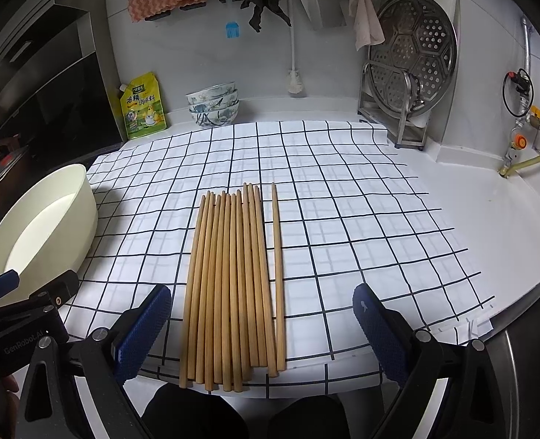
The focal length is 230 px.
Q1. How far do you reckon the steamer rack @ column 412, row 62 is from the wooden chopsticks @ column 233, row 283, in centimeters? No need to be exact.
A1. 49 centimeters

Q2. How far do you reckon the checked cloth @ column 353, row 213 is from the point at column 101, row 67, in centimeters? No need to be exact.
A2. 64 centimeters

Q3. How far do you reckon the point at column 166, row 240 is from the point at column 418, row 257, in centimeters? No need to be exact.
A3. 29 centimeters

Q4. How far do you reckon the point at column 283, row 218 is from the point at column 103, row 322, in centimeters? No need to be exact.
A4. 24 centimeters

